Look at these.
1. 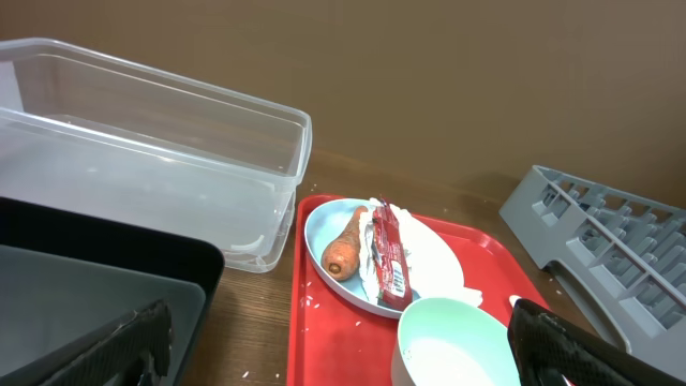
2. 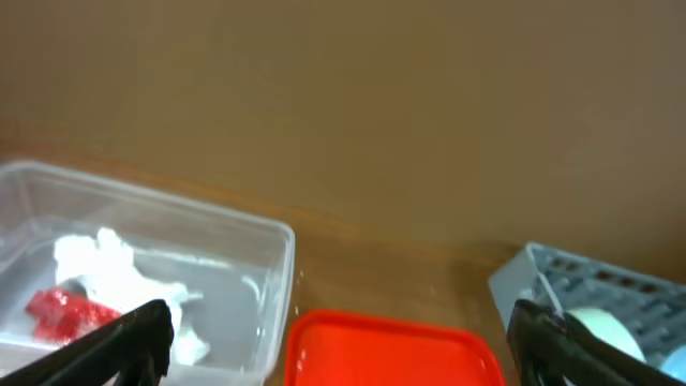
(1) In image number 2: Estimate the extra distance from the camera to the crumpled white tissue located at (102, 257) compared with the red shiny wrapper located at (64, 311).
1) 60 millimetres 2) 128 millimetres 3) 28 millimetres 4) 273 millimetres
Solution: 1
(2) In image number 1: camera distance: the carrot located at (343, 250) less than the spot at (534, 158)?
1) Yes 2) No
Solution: 1
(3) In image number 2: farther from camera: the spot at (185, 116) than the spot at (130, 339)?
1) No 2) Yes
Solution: 2
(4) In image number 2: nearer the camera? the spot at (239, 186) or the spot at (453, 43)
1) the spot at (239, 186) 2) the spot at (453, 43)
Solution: 2
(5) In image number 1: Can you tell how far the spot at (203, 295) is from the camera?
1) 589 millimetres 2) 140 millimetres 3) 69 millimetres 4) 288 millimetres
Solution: 4
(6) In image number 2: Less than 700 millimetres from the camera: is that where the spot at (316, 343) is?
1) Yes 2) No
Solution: 1
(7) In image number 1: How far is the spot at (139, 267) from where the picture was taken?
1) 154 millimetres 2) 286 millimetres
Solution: 2
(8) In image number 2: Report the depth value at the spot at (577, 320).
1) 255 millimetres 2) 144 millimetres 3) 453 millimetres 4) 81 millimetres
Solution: 3
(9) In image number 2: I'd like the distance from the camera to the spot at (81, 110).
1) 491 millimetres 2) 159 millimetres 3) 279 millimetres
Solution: 1
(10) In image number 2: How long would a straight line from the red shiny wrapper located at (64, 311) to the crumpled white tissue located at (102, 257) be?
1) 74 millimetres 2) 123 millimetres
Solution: 1
